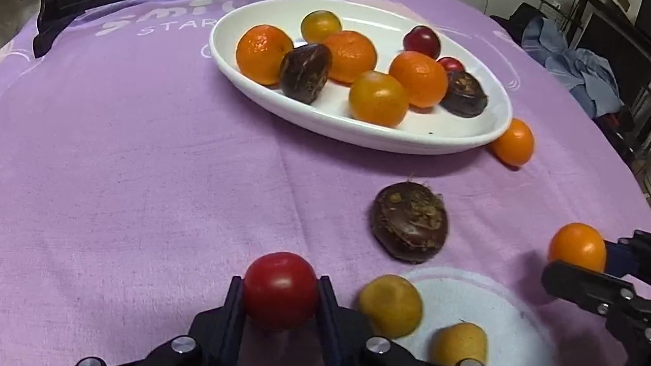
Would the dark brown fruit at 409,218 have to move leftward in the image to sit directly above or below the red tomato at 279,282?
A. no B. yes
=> B
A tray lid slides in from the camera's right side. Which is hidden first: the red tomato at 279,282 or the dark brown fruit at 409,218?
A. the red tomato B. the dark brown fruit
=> B
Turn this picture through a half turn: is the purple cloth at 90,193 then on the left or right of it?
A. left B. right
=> B
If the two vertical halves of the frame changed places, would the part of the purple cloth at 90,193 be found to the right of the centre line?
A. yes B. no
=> A
